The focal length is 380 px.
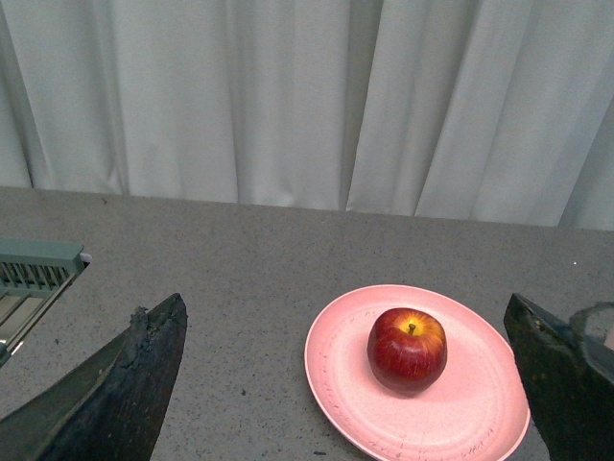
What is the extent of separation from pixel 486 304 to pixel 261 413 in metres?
0.33

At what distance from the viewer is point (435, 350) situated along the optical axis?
1.159 ft

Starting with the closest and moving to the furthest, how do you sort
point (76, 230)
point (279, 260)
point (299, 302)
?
1. point (299, 302)
2. point (279, 260)
3. point (76, 230)

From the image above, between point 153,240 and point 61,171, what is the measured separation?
26.6cm

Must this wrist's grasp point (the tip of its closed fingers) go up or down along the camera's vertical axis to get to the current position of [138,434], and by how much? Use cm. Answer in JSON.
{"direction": "down", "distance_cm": 2.2}

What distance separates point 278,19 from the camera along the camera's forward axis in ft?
1.79

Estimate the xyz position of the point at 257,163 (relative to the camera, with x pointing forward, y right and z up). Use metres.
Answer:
(0.679, -0.087, 0.128)

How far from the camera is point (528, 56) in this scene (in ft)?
1.81

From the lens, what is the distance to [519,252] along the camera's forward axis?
630 millimetres

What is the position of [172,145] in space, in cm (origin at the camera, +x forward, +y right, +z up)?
(66.4, -23.4, 15.7)

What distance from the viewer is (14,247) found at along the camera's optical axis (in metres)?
0.57

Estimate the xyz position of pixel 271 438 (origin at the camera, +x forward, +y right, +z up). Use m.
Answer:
(0.350, -0.032, -0.186)

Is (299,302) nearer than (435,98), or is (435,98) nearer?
(299,302)

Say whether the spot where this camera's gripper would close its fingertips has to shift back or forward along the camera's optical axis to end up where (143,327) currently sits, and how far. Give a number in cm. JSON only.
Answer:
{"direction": "back", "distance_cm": 2.0}

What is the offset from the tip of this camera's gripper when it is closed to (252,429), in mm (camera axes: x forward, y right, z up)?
(255, -61, -163)

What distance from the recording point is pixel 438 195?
0.68 m

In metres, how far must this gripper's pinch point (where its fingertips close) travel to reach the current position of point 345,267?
0.47

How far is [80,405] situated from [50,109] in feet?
2.40

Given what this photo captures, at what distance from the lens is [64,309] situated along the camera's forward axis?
0.48 meters

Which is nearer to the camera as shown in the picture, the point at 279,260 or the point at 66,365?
the point at 66,365

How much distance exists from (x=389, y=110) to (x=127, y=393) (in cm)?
59.2

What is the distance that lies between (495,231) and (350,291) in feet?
1.06

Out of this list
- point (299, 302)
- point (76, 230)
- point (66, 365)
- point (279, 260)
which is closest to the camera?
point (66, 365)

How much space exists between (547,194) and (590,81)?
19.0 cm

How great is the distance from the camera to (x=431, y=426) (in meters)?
0.36

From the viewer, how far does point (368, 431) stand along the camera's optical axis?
353 mm
